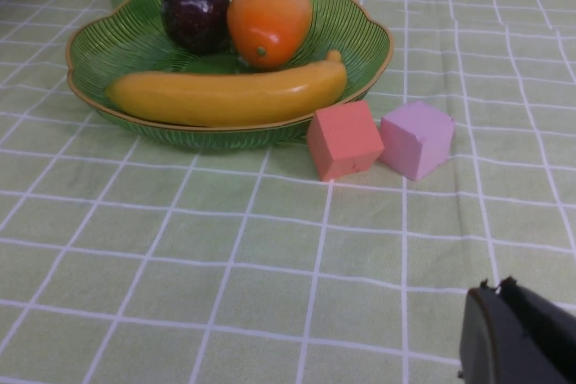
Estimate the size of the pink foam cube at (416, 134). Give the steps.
Physical span ≈ 4.7 cm
Edges: (396, 171), (432, 107)
Span in pixels = √((432 - 396)² + (171 - 107)²) = 73 px
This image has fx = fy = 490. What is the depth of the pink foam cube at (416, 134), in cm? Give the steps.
Depth = focal length × physical span / span in pixels = 490 × 4.7 / 73 = 31.5 cm
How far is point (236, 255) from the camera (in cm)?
27.9
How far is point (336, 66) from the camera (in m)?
0.37
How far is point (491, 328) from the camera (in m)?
0.08
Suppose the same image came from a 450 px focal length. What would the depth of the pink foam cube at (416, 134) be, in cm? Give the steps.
Depth = focal length × physical span / span in pixels = 450 × 4.7 / 73 = 29.0 cm
